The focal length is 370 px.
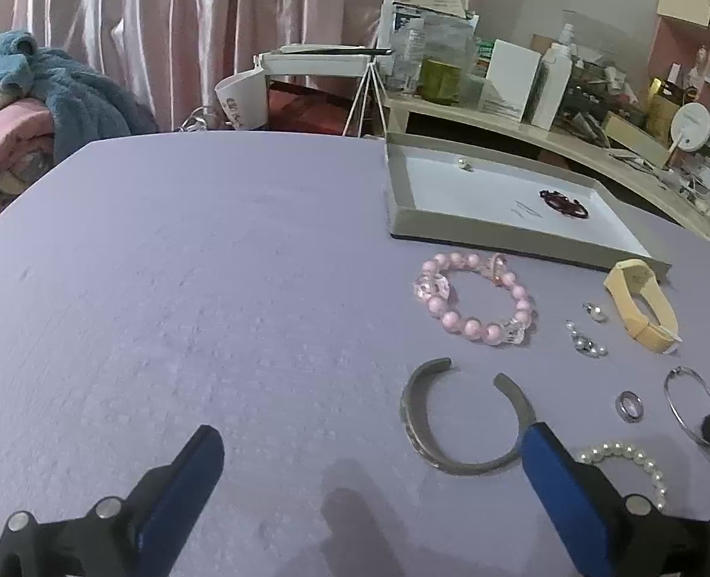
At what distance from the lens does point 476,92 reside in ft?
2.440

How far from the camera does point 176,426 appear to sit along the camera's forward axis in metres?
0.155

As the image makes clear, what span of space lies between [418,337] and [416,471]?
82mm

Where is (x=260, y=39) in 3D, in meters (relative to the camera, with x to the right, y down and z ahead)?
(-0.275, -0.719, 0.869)

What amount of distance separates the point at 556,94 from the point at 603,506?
3.065 feet

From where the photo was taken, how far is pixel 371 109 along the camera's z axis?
2.261 feet

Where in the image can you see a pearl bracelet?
(627, 463)

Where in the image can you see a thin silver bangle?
[691,402]

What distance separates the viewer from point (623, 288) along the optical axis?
24.0cm

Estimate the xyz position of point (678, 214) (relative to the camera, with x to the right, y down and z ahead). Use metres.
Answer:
(0.691, -0.186, 0.567)

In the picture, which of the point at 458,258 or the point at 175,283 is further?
the point at 458,258

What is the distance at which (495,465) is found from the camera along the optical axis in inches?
5.92

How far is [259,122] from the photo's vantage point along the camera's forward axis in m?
0.650

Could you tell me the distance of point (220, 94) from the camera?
0.585 m

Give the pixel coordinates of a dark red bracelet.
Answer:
(564, 203)

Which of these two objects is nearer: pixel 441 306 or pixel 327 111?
pixel 441 306

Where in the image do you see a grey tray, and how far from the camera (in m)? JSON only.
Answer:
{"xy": [406, 223], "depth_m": 0.275}

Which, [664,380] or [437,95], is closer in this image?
[664,380]

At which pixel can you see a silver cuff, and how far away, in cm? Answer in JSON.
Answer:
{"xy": [464, 417], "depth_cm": 17.3}

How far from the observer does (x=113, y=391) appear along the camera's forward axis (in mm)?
163

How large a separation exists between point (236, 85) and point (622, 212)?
632mm

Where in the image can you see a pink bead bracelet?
[476, 297]

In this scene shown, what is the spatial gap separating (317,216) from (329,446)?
0.636 ft
